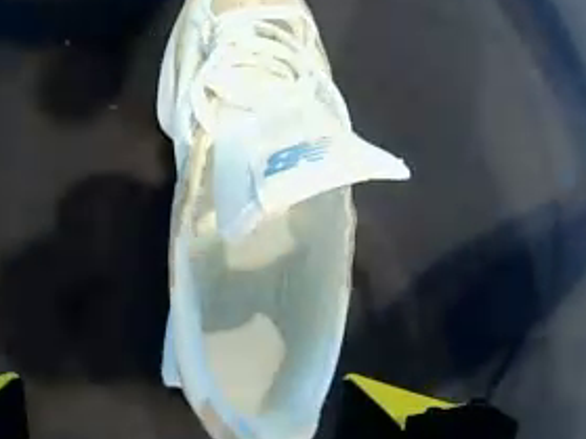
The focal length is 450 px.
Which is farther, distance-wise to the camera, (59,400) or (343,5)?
(343,5)

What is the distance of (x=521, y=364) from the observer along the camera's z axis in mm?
360

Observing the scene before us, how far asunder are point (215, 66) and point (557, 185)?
1.159 ft

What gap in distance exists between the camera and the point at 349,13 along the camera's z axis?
1.050ft

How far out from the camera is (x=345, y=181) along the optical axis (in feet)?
0.449

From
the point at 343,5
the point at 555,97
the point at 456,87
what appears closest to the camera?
the point at 343,5

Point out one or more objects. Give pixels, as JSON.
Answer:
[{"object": "shoe", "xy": [253, 227]}]

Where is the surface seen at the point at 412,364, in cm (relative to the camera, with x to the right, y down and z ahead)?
(9.7, 10.9, 32.4)

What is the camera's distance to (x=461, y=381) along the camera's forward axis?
0.338 metres

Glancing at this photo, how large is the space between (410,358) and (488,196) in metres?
0.145

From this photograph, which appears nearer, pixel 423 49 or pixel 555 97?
pixel 423 49

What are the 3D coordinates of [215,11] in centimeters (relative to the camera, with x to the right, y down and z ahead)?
(-3.6, -10.9, 21.3)

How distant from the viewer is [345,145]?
145mm

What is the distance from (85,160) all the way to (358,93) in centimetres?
19.8

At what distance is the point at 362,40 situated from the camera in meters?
0.321

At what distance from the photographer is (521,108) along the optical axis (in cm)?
36.8

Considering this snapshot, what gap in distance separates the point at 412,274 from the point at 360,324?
0.055 meters

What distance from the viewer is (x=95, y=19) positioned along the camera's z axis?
26.5 centimetres
